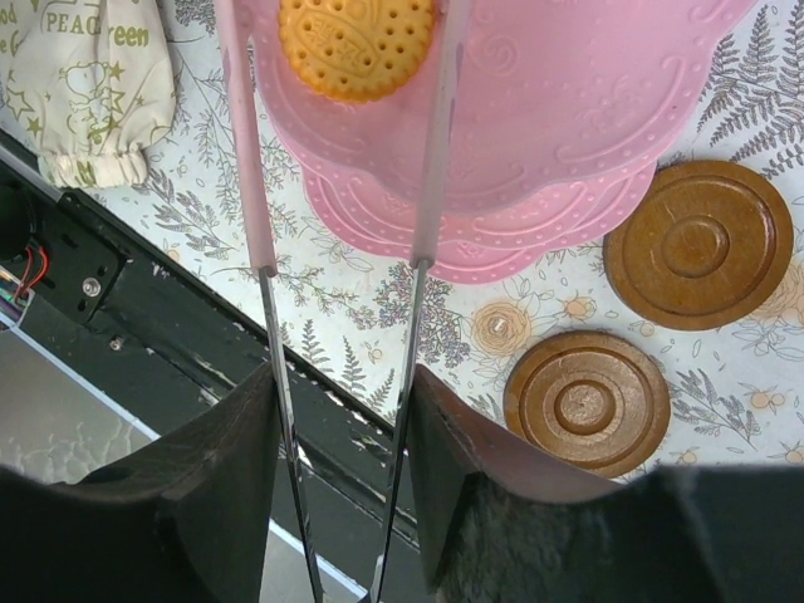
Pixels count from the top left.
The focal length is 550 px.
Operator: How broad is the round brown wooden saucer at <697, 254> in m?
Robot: 0.099 metres.
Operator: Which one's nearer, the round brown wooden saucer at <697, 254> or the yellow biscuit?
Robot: The yellow biscuit.
